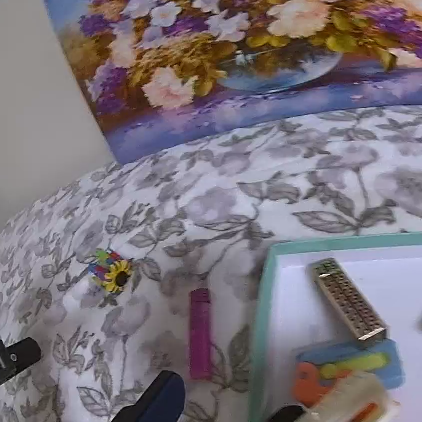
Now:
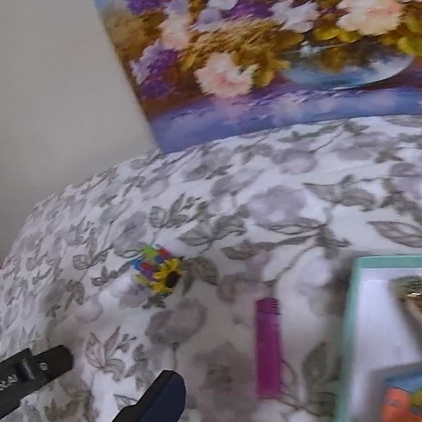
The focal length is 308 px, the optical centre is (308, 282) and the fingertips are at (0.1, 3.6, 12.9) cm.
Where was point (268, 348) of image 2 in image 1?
[199, 334]
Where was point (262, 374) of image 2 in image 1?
[194, 358]
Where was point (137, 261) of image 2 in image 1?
[93, 265]
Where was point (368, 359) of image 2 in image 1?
[284, 338]
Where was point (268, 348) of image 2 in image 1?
[200, 334]
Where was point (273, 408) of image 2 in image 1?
[205, 387]
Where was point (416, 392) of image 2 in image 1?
[323, 365]
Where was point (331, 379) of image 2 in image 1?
[251, 358]
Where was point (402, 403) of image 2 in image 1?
[311, 376]
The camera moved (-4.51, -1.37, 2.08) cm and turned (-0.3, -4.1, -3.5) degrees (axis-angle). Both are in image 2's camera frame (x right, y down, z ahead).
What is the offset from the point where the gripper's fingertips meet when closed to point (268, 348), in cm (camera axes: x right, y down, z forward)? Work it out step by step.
In image 1: (199, 334)
Lens distortion: too large to triangulate
Depth: about 22.3 cm
Right of the camera: about -3.0 cm
Down from the camera: about 4.9 cm
Offset = (right, down, depth) - fingertips = (-3.0, 4.9, 22.3) - (0.1, 3.6, 12.9) = (-3.1, 1.3, 9.4) cm
Would closing now pinch that exact spot? no
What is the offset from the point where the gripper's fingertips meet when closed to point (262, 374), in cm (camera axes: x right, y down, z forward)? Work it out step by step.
In image 1: (194, 358)
Lens distortion: too large to triangulate
Depth: about 21.3 cm
Right of the camera: about -3.3 cm
Down from the camera: about 6.6 cm
Offset = (right, down, depth) - fingertips = (-3.3, 6.6, 21.3) - (0.1, 3.6, 12.9) = (-3.4, 3.0, 8.4) cm
Would closing now pinch that exact spot? no
